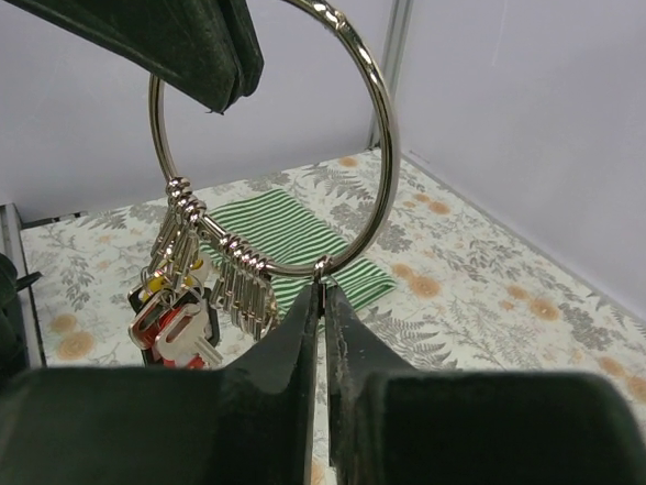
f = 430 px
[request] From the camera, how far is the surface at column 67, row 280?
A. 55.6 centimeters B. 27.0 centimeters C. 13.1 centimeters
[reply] A
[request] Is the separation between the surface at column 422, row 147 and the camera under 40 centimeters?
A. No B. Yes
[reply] A
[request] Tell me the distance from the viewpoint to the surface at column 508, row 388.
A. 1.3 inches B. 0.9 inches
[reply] A
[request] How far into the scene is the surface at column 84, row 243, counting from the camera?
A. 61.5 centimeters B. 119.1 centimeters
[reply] A
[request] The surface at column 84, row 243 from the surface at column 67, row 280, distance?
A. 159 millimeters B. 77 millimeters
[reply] B
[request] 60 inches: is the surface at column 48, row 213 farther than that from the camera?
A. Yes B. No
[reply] B
